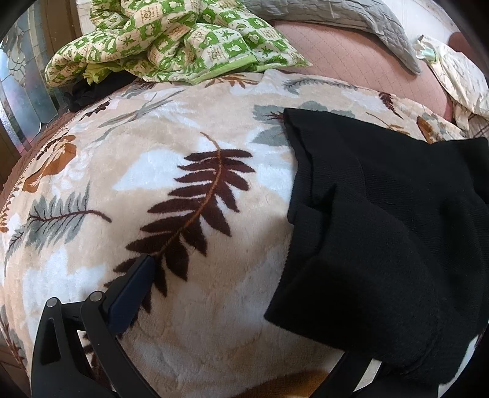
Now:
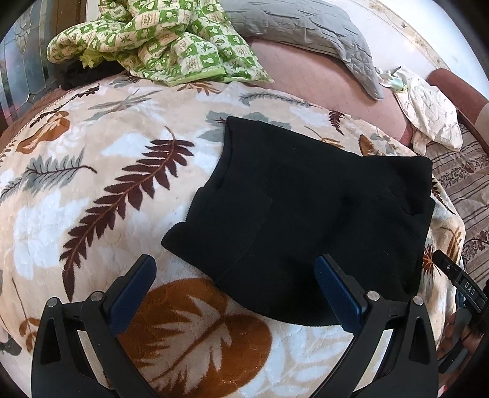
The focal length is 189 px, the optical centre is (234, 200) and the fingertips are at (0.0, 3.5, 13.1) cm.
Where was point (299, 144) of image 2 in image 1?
[374, 137]
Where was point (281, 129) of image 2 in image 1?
[347, 119]
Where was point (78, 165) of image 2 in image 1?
[85, 208]
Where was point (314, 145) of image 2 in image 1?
[387, 136]
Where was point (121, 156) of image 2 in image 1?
[144, 189]
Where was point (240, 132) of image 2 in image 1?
[308, 128]
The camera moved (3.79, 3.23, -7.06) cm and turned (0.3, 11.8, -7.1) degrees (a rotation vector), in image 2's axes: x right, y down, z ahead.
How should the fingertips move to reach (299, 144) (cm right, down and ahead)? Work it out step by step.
In image 1: (374, 137)
Lens distortion: too large to triangulate
Depth by eye: about 25.6 cm
Right of the camera: about 9.5 cm
Down from the camera: about -8.0 cm
From the fingertips = (right, down, depth) - fingertips = (9.5, -8.0, 25.6) - (0.0, 3.5, 13.1) = (9.5, -11.5, 12.5) cm
Between the fingers? no
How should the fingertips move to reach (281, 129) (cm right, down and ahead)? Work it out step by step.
In image 1: (347, 119)
Lens distortion: too large to triangulate
Depth by eye: about 27.6 cm
Right of the camera: about 7.3 cm
Down from the camera: about -11.1 cm
From the fingertips = (right, down, depth) - fingertips = (7.3, -11.1, 27.6) - (0.0, 3.5, 13.1) = (7.3, -14.6, 14.5) cm
Between the fingers? no
